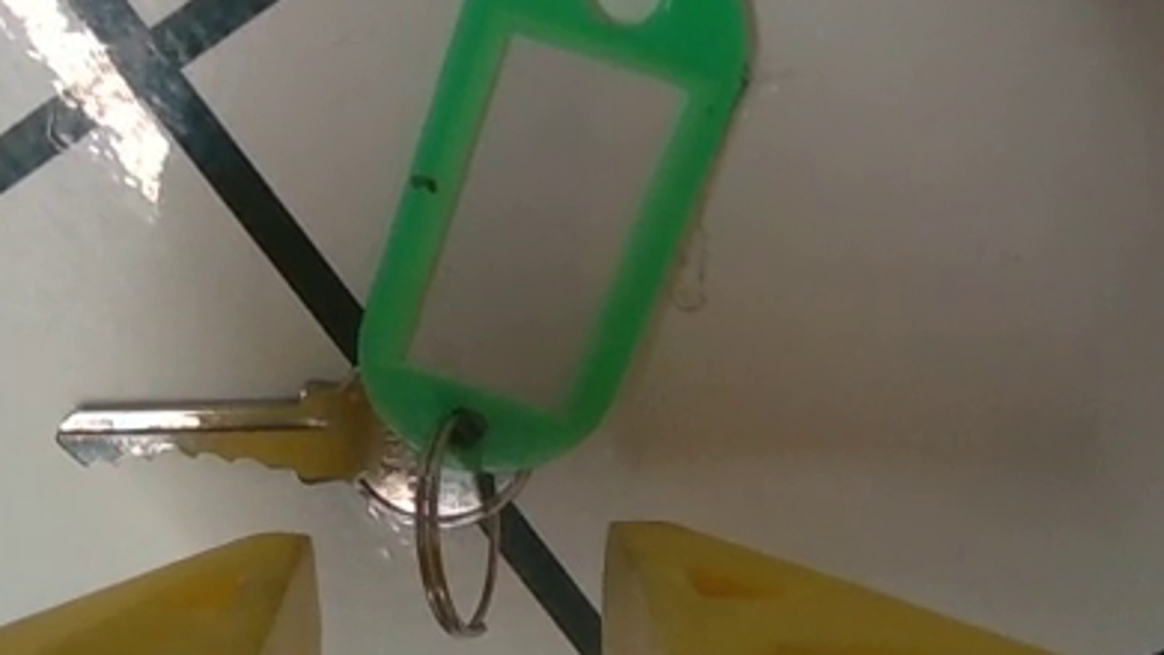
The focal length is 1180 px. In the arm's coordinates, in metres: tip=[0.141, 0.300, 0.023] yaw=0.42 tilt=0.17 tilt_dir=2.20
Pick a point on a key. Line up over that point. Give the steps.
Key: at (197, 436)
Spot straight below the gripper: (461, 534)
Offset right in the picture ≈ -0.024 m
Offset up in the picture ≈ 0.006 m
Picture right, in the arm's axes = (cos(yaw), sin(yaw)) = (cos(0.42), sin(0.42)) = (0.913, 0.408)
Picture up, in the arm's axes = (-sin(yaw), cos(yaw)) = (-0.408, 0.913)
Move = offset right × picture right + offset up × picture up = -0.024 × (0.913, 0.408) + 0.006 × (-0.408, 0.913) = (-0.024, -0.004) m
New position = tip + move = (0.141, 0.300) + (-0.024, -0.004) = (0.117, 0.296) m
Length of the move = √((-0.024)² + (-0.004)²) = 0.024 m
Lined up before moving (within 0.02 m)? 0.024 ≥ 0.02, so no
